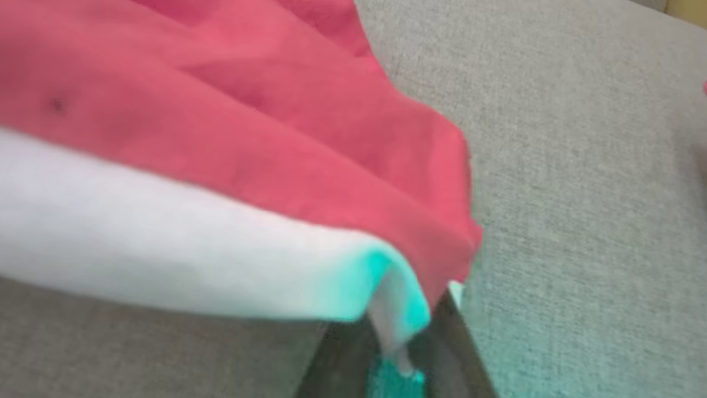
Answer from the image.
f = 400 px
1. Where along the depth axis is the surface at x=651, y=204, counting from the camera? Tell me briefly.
That's 129 mm.
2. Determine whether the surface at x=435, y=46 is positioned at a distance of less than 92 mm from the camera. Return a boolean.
False
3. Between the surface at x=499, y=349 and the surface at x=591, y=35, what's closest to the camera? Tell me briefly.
It looks like the surface at x=499, y=349 is nearer.
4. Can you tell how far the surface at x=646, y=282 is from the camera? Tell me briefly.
It's roughly 113 mm from the lens.
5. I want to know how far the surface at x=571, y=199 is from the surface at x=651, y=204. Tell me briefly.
roughly 33 mm
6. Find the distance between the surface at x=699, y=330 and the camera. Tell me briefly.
It's about 107 mm away.
